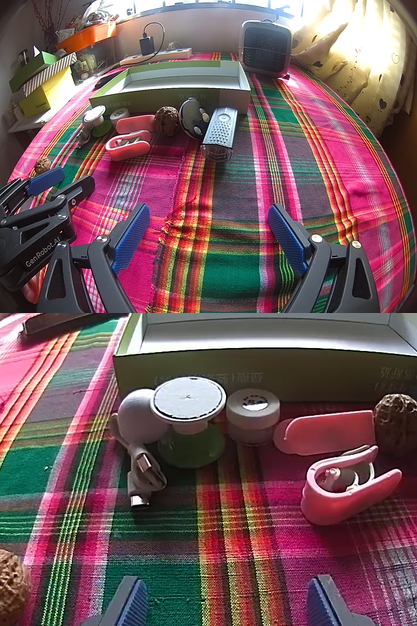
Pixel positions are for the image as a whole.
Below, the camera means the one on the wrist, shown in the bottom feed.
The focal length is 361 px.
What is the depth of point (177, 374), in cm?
18.6
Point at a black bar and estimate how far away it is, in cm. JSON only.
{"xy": [80, 313], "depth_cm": 31.5}
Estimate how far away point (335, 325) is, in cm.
29.6
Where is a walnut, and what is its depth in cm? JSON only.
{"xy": [399, 421], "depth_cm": 16.0}
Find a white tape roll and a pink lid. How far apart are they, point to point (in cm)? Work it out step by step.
White tape roll: pixel (253, 415), depth ≈ 16.8 cm
Pink lid: pixel (323, 432), depth ≈ 15.9 cm
Offset in the image plane ≈ 3.3 cm
Depth offset = 16.8 - 15.9 = 0.9 cm
Distance = √(offset in the image plane² + depth offset²) = √(3.3² + 0.9²) = 3.4 cm
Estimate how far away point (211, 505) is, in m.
0.16
